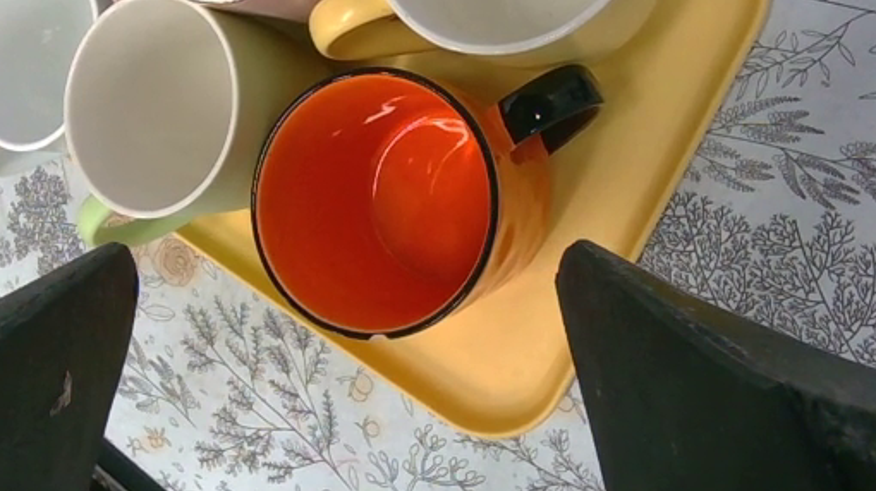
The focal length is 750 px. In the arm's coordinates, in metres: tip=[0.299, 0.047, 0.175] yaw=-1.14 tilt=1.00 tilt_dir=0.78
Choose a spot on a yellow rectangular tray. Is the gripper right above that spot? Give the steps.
Yellow rectangular tray: at (481, 368)
Where the gripper would land: (496, 233)
Offset right in the image ≈ -0.028 m
Offset up in the image ≈ -0.060 m
Image right, in the arm's axes = (cos(yaw), sin(yaw)) = (cos(-1.14), sin(-1.14)) = (0.418, -0.909)
Image up, in the arm's axes = (-sin(yaw), cos(yaw)) = (0.909, 0.418)
Move = offset right * image right + offset up * image up = -0.028 * (0.418, -0.909) + (-0.060) * (0.909, 0.418) = (-0.066, 0.000) m
Target = tip + move = (0.299, 0.047) + (-0.066, 0.000) = (0.233, 0.047) m
Length of the move = sqrt((-0.066)^2 + 0.000^2) = 0.066 m
Lined up (within 0.02 m)? 0.066 >= 0.02, so no
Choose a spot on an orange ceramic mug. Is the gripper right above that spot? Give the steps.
Orange ceramic mug: at (401, 184)
Where the gripper would land: (496, 233)
Offset right in the image ≈ -0.060 m
Offset up in the image ≈ 0.016 m
Image right, in the arm's axes = (cos(yaw), sin(yaw)) = (cos(-1.14), sin(-1.14)) = (0.418, -0.909)
Image up, in the arm's axes = (-sin(yaw), cos(yaw)) = (0.909, 0.418)
Move = offset right * image right + offset up * image up = -0.060 * (0.418, -0.909) + 0.016 * (0.909, 0.418) = (-0.011, 0.061) m
Target = tip + move = (0.299, 0.047) + (-0.011, 0.061) = (0.288, 0.108) m
Length of the move = sqrt((-0.011)^2 + 0.061^2) = 0.062 m
Lined up (within 0.02 m)? 0.062 >= 0.02, so no
